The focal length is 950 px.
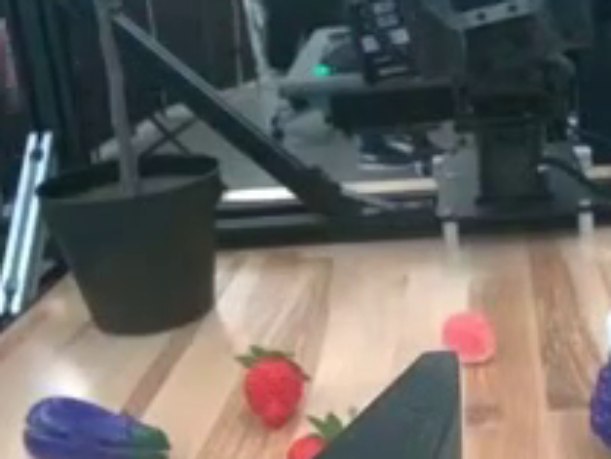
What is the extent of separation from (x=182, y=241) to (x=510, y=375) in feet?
0.773

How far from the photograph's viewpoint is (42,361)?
630mm

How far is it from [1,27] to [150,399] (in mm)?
372

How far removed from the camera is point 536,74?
0.702 meters

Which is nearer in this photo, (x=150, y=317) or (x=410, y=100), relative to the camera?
(x=150, y=317)

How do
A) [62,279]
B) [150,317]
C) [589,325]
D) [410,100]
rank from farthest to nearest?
1. [410,100]
2. [62,279]
3. [150,317]
4. [589,325]

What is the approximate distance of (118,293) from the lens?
0.641 m

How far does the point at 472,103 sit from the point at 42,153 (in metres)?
0.334

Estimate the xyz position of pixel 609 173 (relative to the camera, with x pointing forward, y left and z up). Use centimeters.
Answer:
(81.7, -27.1, 5.0)

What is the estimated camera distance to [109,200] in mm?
615

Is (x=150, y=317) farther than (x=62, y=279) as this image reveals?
No

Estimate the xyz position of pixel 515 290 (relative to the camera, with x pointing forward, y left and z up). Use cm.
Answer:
(63.4, -14.4, -4.2)

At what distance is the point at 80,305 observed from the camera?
2.360ft

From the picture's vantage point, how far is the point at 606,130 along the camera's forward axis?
1057 millimetres

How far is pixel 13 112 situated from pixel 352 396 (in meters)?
0.432

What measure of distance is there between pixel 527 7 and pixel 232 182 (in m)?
0.418

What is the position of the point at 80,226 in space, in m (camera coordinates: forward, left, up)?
(0.628, 0.138, 0.002)

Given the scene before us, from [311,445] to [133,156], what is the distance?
1.003 ft

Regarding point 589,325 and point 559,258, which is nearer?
point 589,325

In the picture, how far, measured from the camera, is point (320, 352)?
0.586 meters

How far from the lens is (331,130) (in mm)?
1189

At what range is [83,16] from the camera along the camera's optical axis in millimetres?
728

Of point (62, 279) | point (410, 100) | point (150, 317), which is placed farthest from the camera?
point (410, 100)
